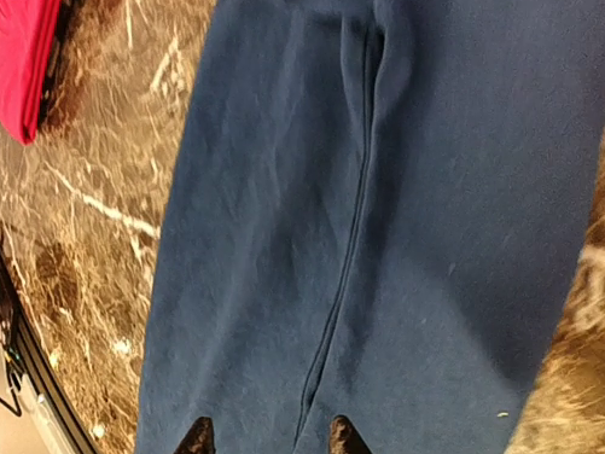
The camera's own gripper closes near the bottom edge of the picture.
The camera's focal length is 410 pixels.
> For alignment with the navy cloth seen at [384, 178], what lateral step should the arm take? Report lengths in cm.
right by 4
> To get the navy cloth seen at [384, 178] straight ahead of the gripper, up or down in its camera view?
up
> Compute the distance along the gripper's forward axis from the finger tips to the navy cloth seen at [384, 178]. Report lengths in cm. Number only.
8
